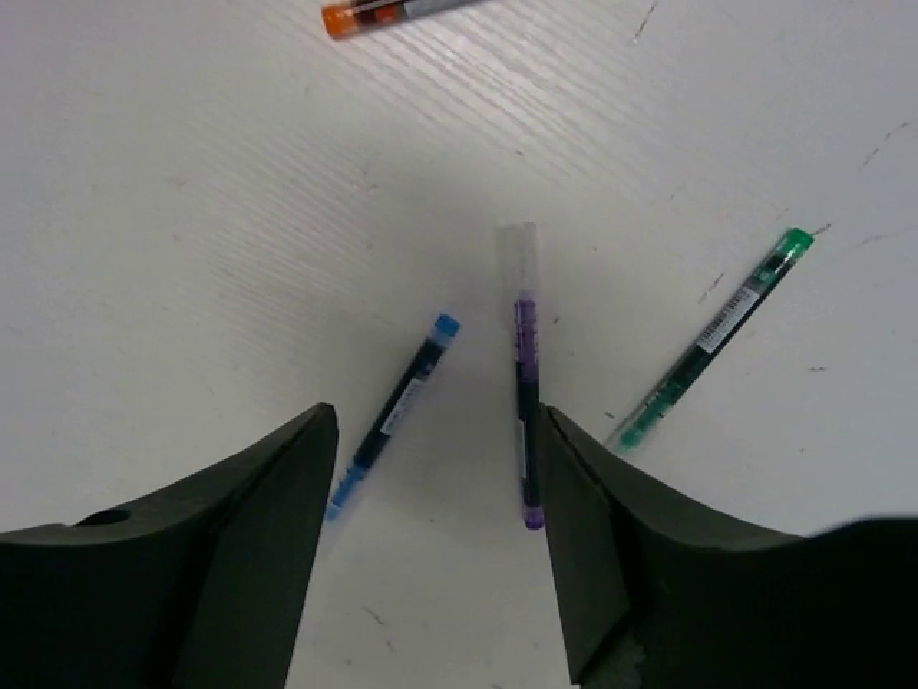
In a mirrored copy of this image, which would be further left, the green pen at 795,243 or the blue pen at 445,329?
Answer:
The green pen
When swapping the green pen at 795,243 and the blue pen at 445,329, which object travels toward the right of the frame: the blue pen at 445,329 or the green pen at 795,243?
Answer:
The blue pen
